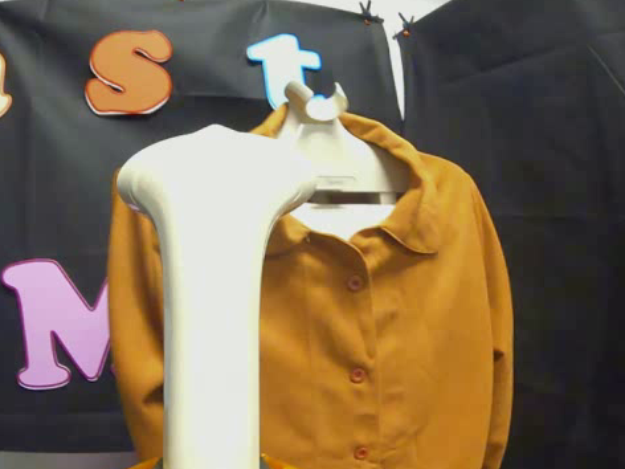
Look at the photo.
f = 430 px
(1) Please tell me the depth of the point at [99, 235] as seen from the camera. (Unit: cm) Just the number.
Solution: 80.1
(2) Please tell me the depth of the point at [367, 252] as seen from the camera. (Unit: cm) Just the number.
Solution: 41.8
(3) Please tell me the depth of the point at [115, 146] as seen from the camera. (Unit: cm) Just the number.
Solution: 84.4
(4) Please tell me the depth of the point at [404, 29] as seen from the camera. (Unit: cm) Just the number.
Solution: 124.7
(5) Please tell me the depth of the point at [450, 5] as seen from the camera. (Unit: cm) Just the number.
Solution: 101.9
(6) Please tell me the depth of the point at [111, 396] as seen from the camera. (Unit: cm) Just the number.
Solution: 76.5
